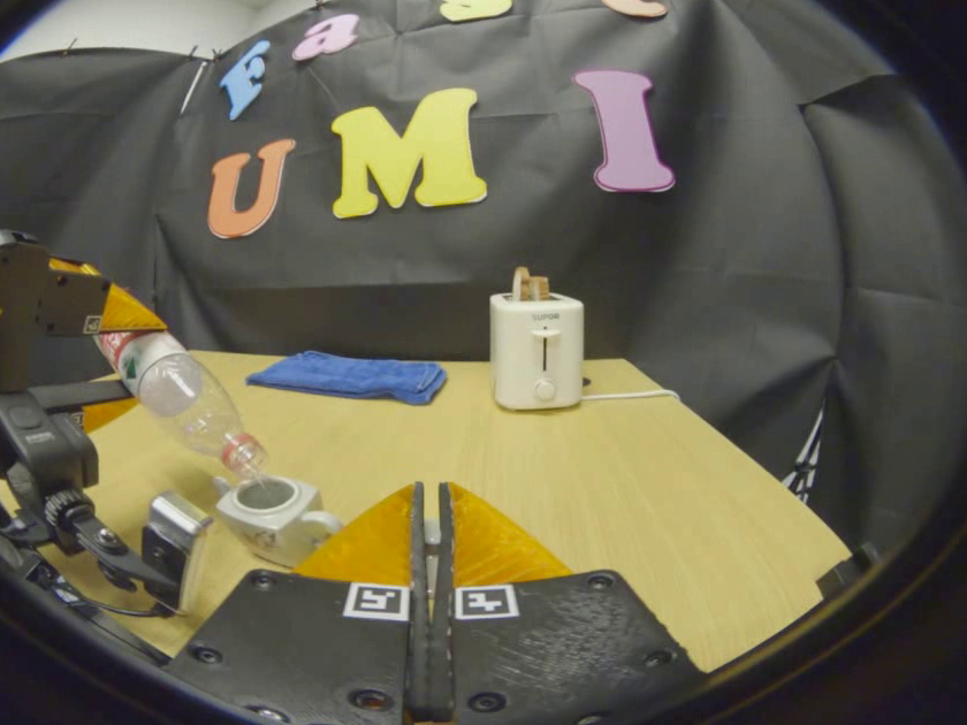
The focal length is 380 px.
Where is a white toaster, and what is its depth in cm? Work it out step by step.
Location: (533, 325)
Edge pixels: (490, 351), (583, 351)
Span in pixels = 583 - 490 = 93 px
Actual span ≈ 12.7 cm
Distance from the camera = focal length × actual span / span in pixels = 380 × 12.7 / 93 = 51.9 cm
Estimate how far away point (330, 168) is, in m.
0.82
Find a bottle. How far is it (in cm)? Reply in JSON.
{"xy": [175, 388], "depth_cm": 20.3}
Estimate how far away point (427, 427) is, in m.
0.48
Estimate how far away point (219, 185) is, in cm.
99.5
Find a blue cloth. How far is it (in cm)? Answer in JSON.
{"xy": [324, 374], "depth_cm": 66.0}
